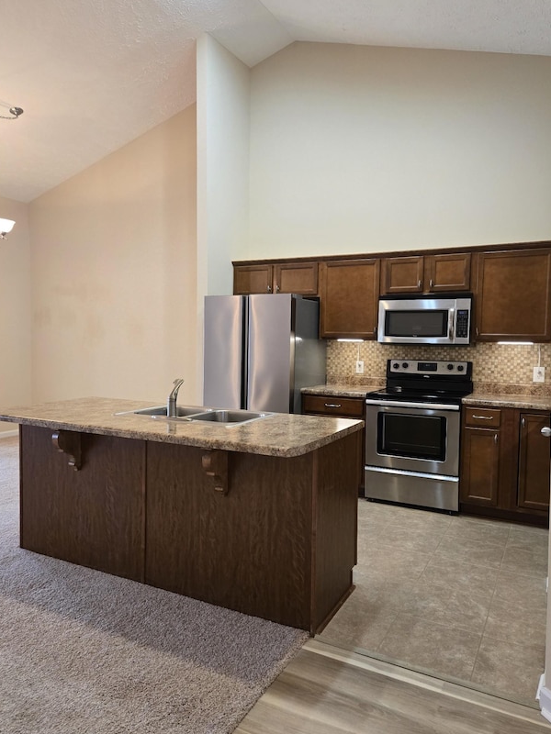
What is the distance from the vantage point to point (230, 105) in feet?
17.2

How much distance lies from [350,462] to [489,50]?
379 cm

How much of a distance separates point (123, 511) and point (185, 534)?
44 centimetres

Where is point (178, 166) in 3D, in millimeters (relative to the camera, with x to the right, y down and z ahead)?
(-1073, -2223, 5883)

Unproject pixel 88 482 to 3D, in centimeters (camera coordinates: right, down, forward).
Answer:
(-109, 67, 308)

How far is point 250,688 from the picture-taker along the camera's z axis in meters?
2.03

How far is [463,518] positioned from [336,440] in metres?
2.04

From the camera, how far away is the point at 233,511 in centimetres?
261

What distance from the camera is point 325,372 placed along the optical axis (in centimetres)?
530

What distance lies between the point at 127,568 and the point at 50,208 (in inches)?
217

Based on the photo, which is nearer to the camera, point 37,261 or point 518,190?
point 518,190

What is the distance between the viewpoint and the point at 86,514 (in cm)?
310

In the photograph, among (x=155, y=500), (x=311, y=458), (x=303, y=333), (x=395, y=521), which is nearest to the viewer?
(x=311, y=458)

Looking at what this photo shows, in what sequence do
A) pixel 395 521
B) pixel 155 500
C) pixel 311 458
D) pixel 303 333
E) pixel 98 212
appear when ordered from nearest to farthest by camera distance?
pixel 311 458
pixel 155 500
pixel 395 521
pixel 303 333
pixel 98 212

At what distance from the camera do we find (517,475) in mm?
3872

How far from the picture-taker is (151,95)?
5.46 metres

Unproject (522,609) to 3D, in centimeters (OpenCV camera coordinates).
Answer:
(126, 124, 269)

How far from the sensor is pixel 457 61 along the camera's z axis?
4.60m

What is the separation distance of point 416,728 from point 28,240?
7.19 meters

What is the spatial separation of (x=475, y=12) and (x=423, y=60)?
37.4 inches

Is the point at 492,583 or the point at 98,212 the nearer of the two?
the point at 492,583

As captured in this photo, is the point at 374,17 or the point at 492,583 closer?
the point at 492,583

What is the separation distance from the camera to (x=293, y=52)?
5.36 m
